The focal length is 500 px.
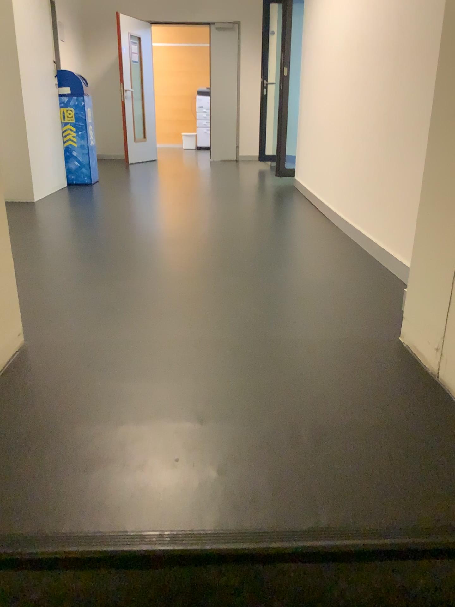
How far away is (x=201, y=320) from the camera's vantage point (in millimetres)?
1823

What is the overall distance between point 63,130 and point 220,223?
231 centimetres

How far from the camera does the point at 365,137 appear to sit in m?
2.81

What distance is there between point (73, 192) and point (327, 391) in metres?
4.03

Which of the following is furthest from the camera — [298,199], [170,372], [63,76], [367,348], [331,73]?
[63,76]

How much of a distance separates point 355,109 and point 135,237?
1.52m

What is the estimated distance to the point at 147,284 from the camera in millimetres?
2203

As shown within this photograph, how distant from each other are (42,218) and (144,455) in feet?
9.44

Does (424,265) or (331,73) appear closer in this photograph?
(424,265)

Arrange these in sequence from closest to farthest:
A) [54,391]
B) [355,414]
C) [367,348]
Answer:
[355,414] < [54,391] < [367,348]

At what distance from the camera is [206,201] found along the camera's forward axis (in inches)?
166

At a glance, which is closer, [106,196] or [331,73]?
[331,73]

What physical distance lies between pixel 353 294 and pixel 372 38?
4.88ft

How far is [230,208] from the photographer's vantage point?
393 cm

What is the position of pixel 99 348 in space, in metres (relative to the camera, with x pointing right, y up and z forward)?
(-0.40, -0.16, 1.59)

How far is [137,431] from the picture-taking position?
3.85ft

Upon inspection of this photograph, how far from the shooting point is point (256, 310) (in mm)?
1917

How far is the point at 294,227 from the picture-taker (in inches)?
131

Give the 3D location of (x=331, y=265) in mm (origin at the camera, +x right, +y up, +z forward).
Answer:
(521, 155, 2496)

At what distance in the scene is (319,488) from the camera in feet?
3.26

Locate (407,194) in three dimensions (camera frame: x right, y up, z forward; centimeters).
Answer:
(80, 45, 223)

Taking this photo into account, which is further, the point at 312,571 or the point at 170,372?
the point at 170,372

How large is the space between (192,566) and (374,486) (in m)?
0.39
